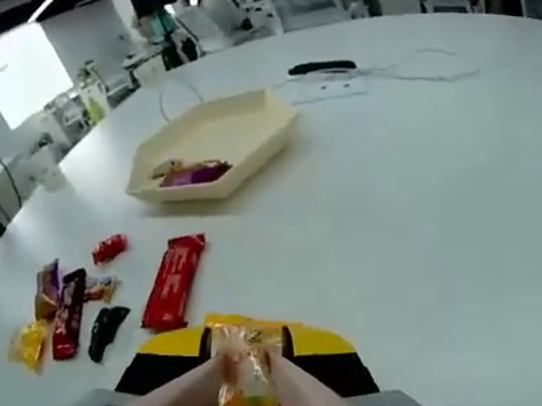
<question>depth check: the counter at (458, 198) beyond the tray at (256, 118)? Yes or no?</question>
<answer>no</answer>
<question>The small yellow snack at (246, 389) and the spot at (310, 114): which of them is farther from the lens?</question>
<answer>the spot at (310, 114)</answer>
<question>how far away is the spot at (447, 174) from the camera in this shot</question>
<answer>7.9 in</answer>
<question>Roughly how far is the small yellow snack at (246, 389) from the tray at (256, 118) in the actual scene?</question>
<answer>12.4 in</answer>
<question>Given 5 in, is the spot at (161, 208) nearer the camera than that? Yes or no?</question>
<answer>no</answer>
<question>From where this photo was taken, how far away is the spot at (438, 357)?</question>
<answer>4.5 in</answer>
<question>Camera-to-spot at (7, 149) range?</question>
<answer>116.7 in</answer>
